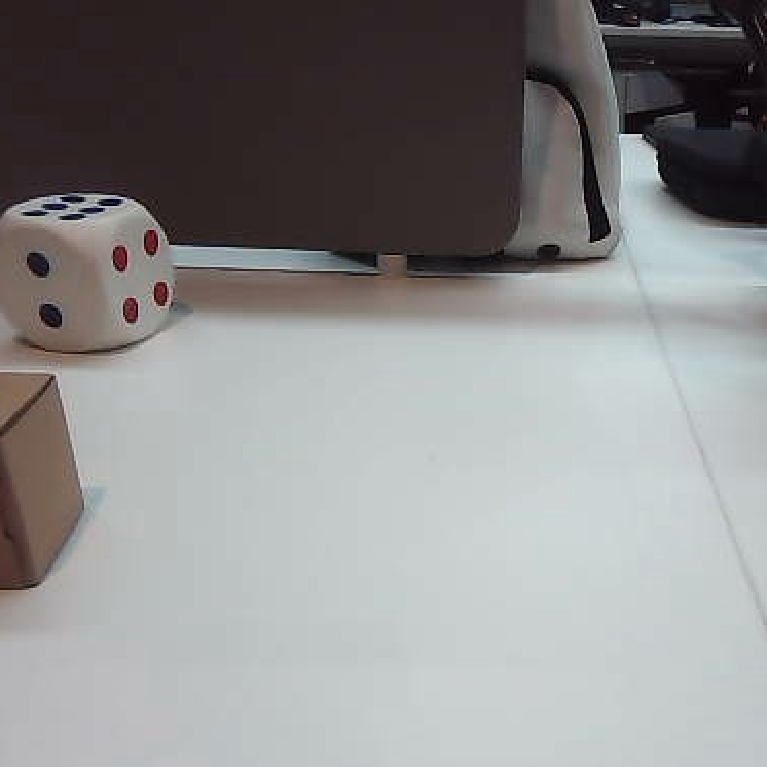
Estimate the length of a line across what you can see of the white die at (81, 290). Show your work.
True size ≈ 10.4 cm
Opposite edges: (81, 194), (81, 350)
Apparent size = 350 - 194 = 156 px
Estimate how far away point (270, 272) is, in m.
0.75
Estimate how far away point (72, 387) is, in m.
0.55
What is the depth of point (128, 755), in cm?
30.2
